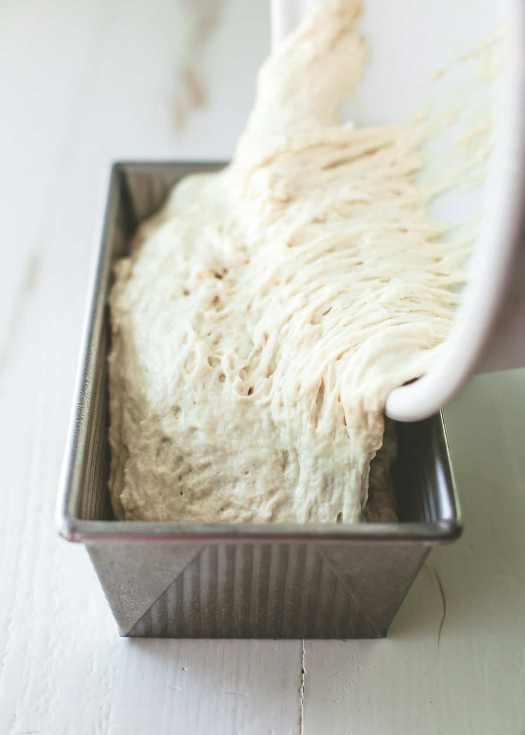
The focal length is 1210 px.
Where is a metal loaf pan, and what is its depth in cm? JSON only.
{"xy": [238, 553], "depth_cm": 39.4}
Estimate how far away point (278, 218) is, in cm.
49.5
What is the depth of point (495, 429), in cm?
50.9
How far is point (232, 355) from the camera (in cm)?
45.1
